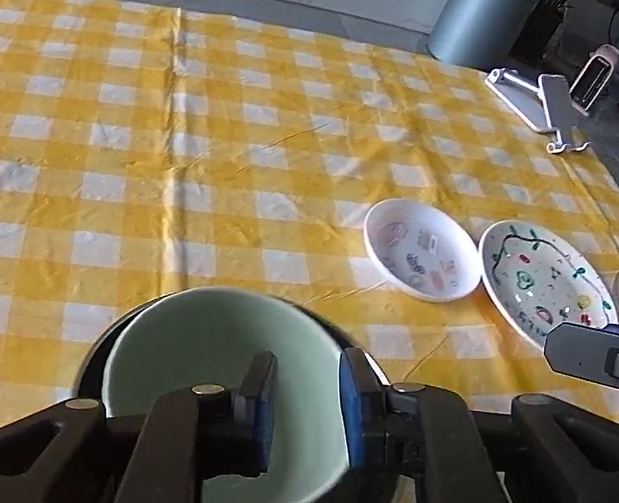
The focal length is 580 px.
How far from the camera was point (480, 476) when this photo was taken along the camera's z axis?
7.3 centimetres

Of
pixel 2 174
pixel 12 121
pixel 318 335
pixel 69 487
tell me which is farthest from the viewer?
pixel 12 121

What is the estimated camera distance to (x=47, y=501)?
0.065 meters

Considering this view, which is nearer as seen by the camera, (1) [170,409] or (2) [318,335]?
(1) [170,409]

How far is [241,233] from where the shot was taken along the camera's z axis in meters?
0.397

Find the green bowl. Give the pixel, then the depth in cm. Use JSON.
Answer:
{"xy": [188, 351], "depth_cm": 23.0}

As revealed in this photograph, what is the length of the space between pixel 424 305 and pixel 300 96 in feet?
0.788

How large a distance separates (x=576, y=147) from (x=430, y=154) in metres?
0.247

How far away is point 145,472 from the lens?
74 millimetres

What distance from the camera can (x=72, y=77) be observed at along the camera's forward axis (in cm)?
45.0

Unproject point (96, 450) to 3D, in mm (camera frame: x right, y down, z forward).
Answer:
(-34, 32, 85)

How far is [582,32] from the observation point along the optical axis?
7.115 ft

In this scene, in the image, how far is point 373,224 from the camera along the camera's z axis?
16.89 inches

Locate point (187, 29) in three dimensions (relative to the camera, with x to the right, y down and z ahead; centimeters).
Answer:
(-12.5, -22.5, 55.4)

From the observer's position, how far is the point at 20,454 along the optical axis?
0.257 ft

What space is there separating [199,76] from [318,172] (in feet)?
0.486

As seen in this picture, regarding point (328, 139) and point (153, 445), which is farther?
point (328, 139)

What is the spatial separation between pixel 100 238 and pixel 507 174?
403 millimetres
